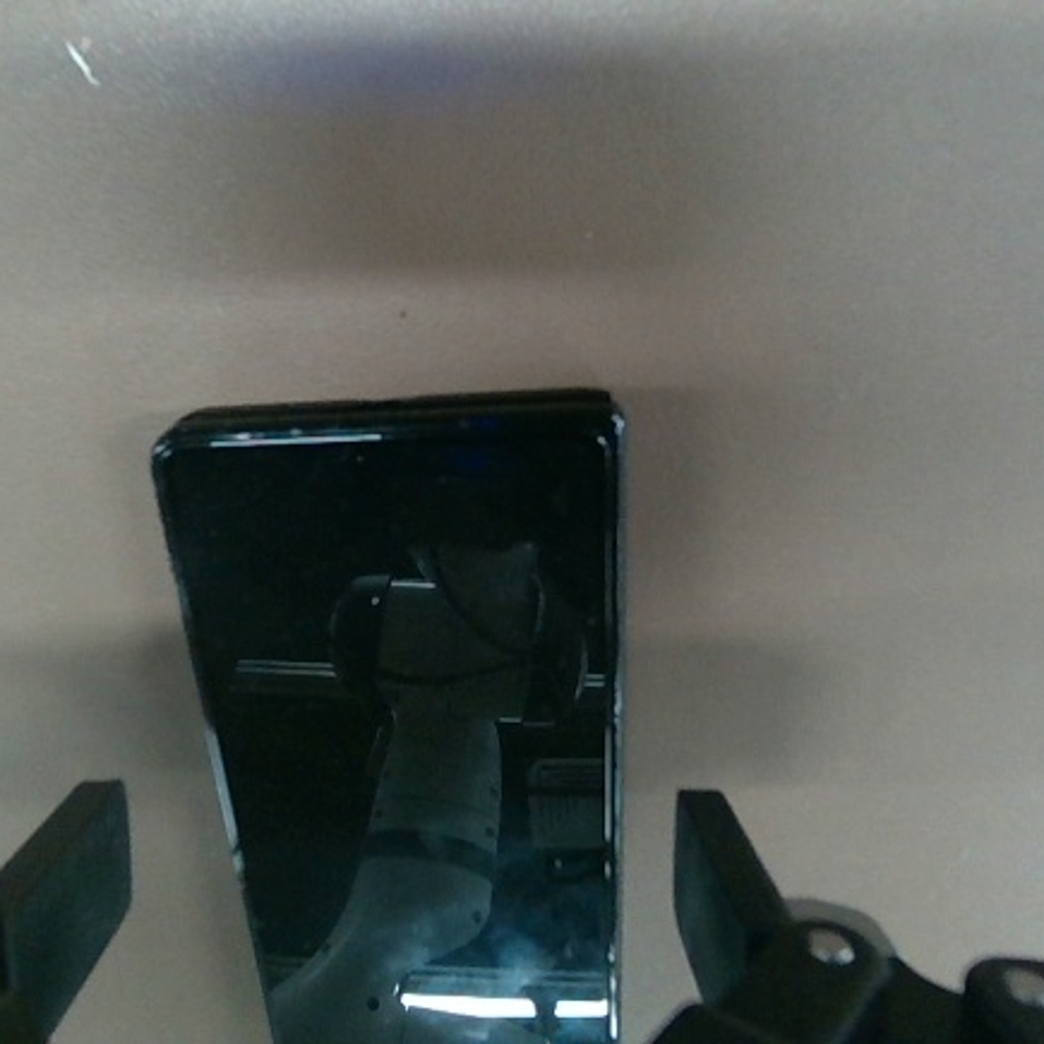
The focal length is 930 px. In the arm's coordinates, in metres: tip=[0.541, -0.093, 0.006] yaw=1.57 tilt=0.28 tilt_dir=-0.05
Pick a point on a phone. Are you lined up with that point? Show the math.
Phone: at (394, 685)
Where the gripper would land: (410, 809)
Offset right in the image ≈ -0.002 m
Offset up in the image ≈ 0.027 m
Image right, in the arm's axes = (cos(yaw), sin(yaw)) = (cos(1.57), sin(1.57)) = (0.001, 1.000)
Image up, in the arm's axes = (-sin(yaw), cos(yaw)) = (-1.000, 0.001)
Move = offset right × image right + offset up × image up = -0.002 × (0.001, 1.000) + 0.027 × (-1.000, 0.001) = (-0.027, -0.002) m
Target = tip + move = (0.541, -0.093) + (-0.027, -0.002) = (0.514, -0.095) m
Length of the move = √((-0.027)² + (-0.002)²) = 0.027 m
Lined up (within 0.02 m)? 0.027 ≥ 0.02, so no
